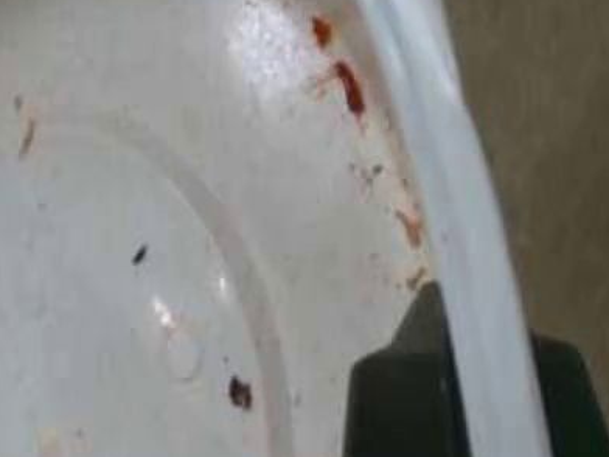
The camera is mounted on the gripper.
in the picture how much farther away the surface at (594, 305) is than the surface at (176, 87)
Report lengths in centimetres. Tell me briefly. by 48.0 cm
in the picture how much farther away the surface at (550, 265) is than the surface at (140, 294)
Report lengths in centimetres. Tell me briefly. by 49.2 cm
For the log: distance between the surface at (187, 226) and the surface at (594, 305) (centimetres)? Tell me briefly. ~56.8 cm
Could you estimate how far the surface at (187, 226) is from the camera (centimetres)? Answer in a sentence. I'd say 20.2 cm.
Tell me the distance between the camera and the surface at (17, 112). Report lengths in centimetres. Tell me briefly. Looks like 21.7 cm.
